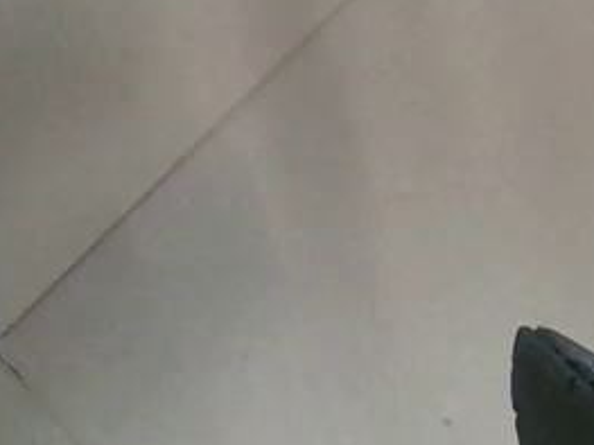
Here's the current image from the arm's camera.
[request] Range to the surface at column 260, row 380? I need it in m. Round it.
[reply] roughly 0.20 m
[request] Estimate how far from the lens the surface at column 364, row 32 is. I need it in m. Round it.
[reply] roughly 0.21 m
[request] Is it the surface at column 412, row 125 or the surface at column 574, row 385 that's closer to the camera?
[reply] the surface at column 574, row 385
[request] What's the depth of the surface at column 100, row 297 in this frame? I need it in m. Round it.
[reply] roughly 0.18 m
[request] What's the camera's distance to the surface at column 493, row 355? I need it in m. Round it.
[reply] roughly 0.25 m
[request] At what distance from the camera does the surface at column 229, row 396 appear? I need it in m. Round it.
[reply] roughly 0.20 m
[request] The surface at column 412, row 125 and the surface at column 229, row 396: distance? I need it in m. Round it.
[reply] roughly 0.07 m
